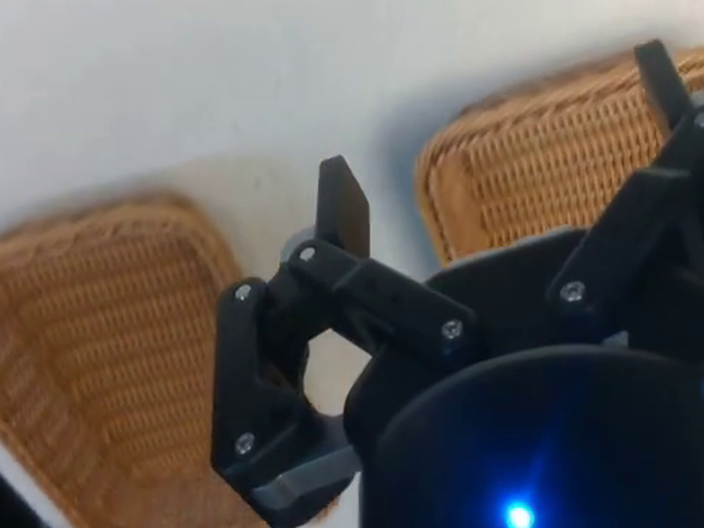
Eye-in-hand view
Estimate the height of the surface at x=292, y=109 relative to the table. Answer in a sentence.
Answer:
It's 0.000 m up.
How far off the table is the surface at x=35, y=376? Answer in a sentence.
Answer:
Its height is 0.023 m.
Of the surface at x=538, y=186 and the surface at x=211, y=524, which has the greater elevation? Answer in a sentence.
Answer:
The surface at x=211, y=524 is higher.
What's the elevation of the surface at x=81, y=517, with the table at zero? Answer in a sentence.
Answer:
It's 0.057 m up.
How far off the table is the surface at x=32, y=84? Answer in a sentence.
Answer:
It's 0.000 m up.
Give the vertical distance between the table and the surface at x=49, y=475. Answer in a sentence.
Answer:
Its height is 0.056 m.
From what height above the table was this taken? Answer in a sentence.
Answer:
The camera is at 0.455 m.
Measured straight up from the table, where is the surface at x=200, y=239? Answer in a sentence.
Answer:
It's 0.063 m up.
